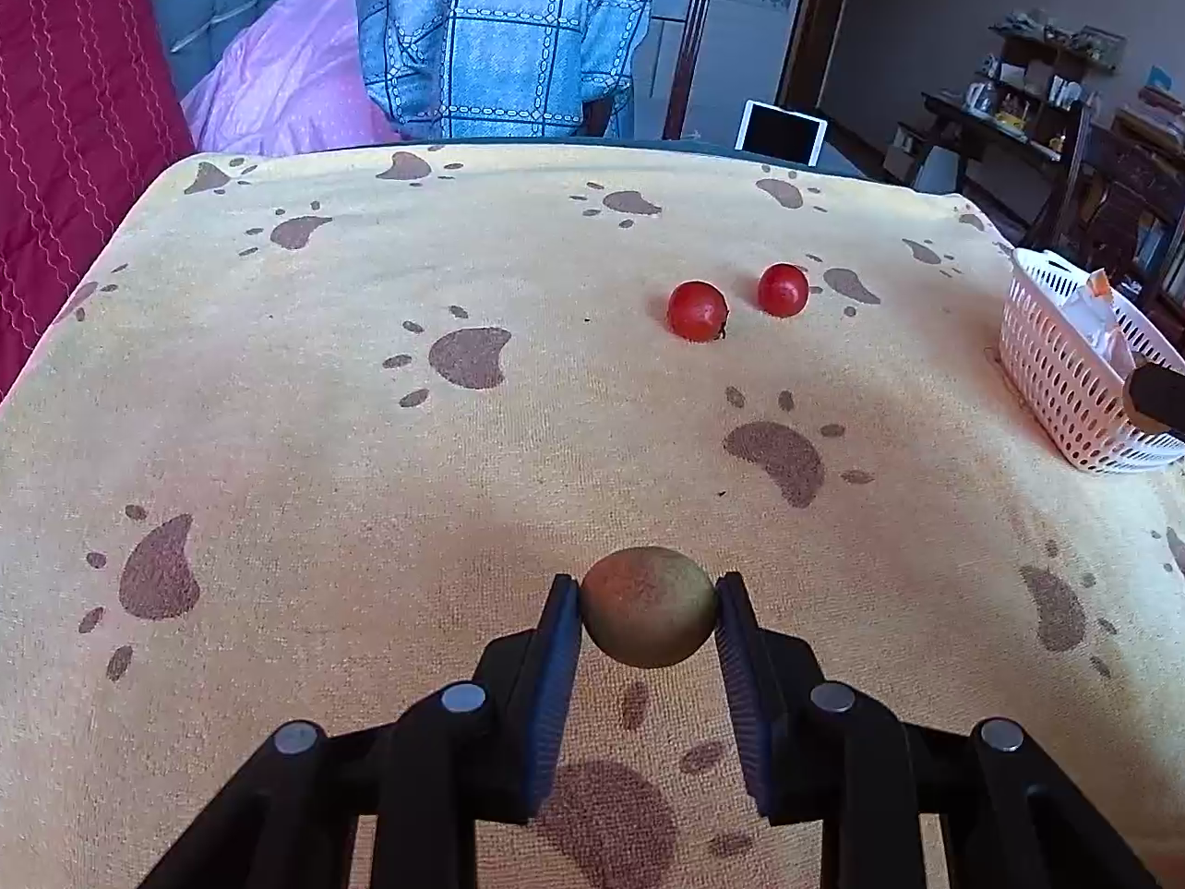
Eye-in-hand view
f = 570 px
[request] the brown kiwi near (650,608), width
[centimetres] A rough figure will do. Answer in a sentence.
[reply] Width-wise, the brown kiwi near (650,608) comes in at 3 centimetres.
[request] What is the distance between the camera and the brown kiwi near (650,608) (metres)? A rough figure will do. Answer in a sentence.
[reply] From the lens, the brown kiwi near (650,608) is about 0.11 metres away.
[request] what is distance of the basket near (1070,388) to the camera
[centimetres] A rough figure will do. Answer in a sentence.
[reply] The basket near (1070,388) appears at a camera distance of 25 centimetres.
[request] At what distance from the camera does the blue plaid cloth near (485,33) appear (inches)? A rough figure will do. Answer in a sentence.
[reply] The blue plaid cloth near (485,33) is at a depth of 20 inches.
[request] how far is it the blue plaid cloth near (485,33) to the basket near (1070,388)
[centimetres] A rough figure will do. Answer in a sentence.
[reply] From the blue plaid cloth near (485,33) to the basket near (1070,388) it is 67 centimetres.
